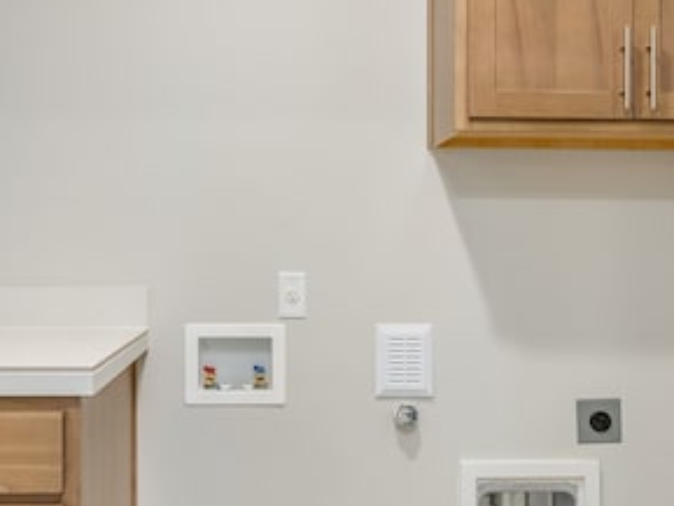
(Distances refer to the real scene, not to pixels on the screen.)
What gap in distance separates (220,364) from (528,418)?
2.61 feet

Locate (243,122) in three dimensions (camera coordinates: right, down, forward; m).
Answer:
(-0.24, -0.33, 2.34)

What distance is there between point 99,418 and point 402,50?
1.19m

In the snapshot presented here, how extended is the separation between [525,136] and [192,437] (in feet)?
3.56

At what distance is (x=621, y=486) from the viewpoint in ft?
7.88

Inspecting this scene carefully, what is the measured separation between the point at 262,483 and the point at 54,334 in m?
0.64

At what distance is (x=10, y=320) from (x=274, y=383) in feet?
2.21

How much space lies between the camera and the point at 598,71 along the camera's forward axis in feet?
6.74

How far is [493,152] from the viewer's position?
7.84ft

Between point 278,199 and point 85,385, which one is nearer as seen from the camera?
point 85,385

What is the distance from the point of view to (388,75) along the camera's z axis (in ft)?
7.76

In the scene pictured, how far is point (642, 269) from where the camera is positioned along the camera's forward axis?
242cm

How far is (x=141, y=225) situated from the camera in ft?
7.59

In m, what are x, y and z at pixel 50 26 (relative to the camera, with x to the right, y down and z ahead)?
(-0.72, -0.56, 2.31)

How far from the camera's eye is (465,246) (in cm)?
238

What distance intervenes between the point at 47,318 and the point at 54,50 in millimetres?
668

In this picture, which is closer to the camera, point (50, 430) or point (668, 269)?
point (50, 430)

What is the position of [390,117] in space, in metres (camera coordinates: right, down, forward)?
(0.13, -0.34, 2.37)

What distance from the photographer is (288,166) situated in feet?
7.71

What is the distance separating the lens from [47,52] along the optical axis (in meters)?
2.30

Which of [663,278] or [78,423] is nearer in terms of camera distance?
[78,423]
